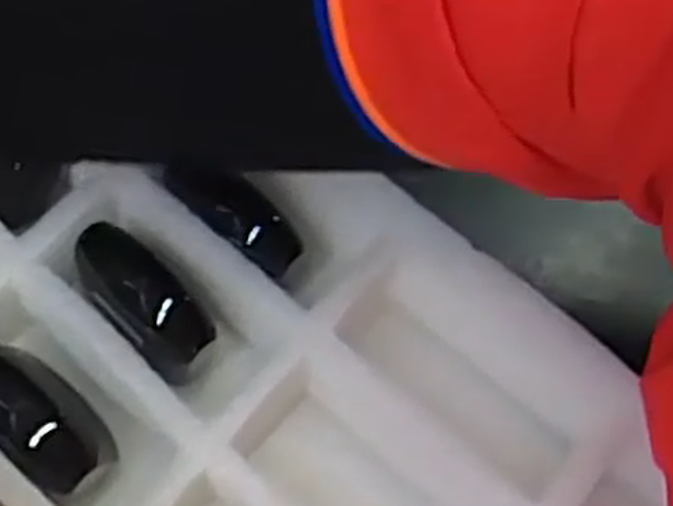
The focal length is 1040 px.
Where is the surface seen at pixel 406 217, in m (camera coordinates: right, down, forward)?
(0.025, -0.013, 0.376)

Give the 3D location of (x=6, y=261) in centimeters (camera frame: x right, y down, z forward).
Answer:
(-11.5, 0.3, 35.7)

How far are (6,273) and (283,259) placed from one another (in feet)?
0.318

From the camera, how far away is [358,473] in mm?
384

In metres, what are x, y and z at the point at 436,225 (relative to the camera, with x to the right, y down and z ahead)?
(0.035, -0.010, 0.374)

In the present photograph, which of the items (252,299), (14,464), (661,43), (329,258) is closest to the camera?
(661,43)

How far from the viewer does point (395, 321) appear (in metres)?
0.400

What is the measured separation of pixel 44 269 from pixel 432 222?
138 millimetres

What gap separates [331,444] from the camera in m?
0.388

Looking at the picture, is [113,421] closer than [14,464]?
No

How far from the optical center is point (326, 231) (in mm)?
404

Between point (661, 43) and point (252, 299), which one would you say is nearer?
point (661, 43)

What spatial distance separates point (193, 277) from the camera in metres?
0.373

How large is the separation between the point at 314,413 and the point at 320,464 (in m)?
0.018

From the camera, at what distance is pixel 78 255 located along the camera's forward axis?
36.1 cm

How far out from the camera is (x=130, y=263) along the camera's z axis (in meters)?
0.368

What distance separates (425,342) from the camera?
398mm

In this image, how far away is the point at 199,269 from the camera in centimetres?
37.3

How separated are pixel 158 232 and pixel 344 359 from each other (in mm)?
81

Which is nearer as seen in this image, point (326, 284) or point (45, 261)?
point (45, 261)

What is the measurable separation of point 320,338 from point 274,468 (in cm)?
6.5

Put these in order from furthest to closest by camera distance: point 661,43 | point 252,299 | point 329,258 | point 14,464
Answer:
point 329,258 → point 252,299 → point 14,464 → point 661,43

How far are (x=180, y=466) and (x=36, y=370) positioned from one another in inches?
2.57
